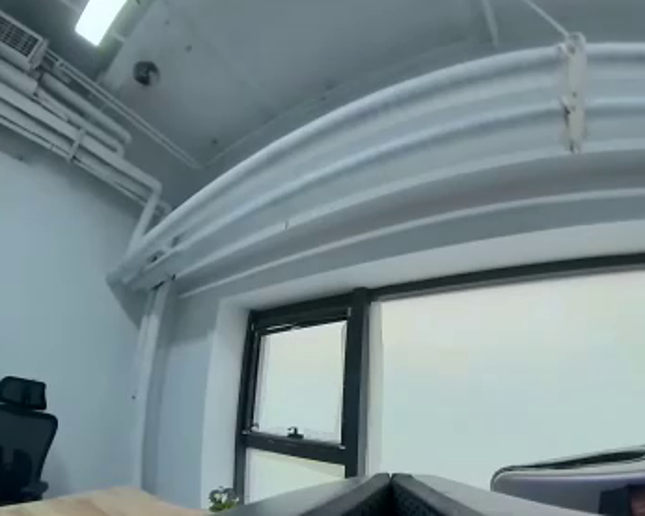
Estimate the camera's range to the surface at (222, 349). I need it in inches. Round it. about 71 inches
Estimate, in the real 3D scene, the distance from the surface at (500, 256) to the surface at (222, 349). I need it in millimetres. about 1709 millimetres
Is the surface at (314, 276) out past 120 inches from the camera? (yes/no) no
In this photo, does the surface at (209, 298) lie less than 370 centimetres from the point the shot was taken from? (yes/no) yes
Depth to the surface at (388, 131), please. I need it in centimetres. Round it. about 96 centimetres
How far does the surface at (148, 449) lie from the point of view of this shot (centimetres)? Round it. about 173 centimetres
